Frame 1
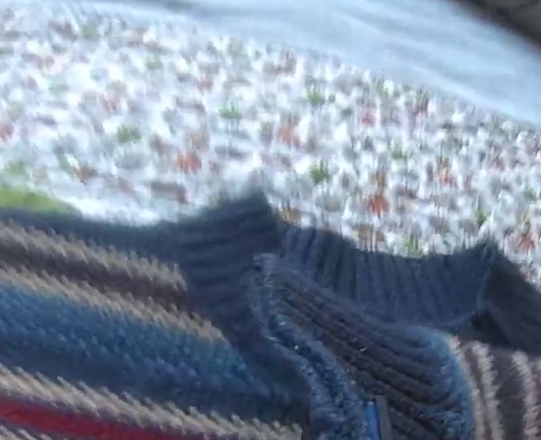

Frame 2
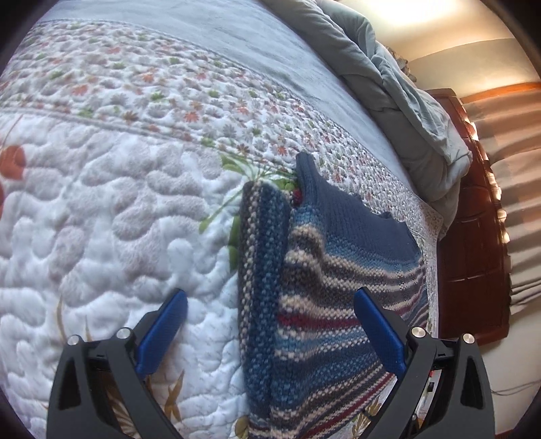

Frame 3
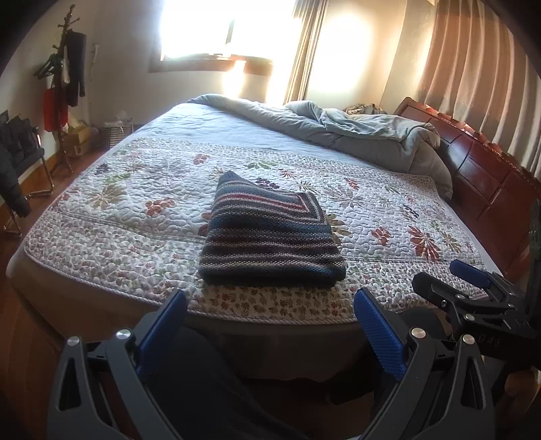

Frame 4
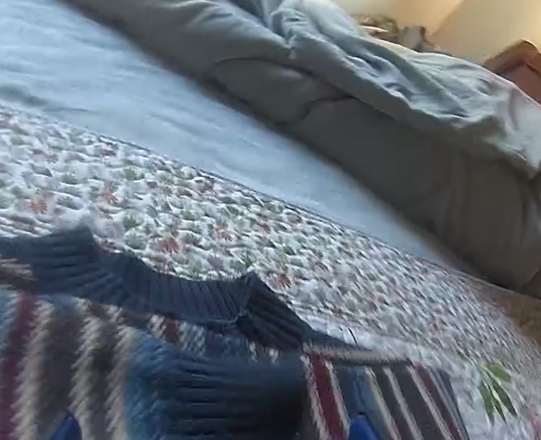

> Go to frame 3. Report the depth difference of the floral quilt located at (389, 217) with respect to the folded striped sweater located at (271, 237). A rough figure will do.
0.25 metres
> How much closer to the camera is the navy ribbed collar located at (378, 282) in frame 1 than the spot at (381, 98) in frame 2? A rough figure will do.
0.25 metres
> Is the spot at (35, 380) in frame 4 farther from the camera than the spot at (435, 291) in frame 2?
no
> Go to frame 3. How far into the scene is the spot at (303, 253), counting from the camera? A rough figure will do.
0.39 metres
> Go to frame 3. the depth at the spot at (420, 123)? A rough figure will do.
1.03 metres
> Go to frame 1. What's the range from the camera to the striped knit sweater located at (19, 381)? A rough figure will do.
0.15 metres
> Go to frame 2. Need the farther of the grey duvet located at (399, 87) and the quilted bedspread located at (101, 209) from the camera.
the grey duvet
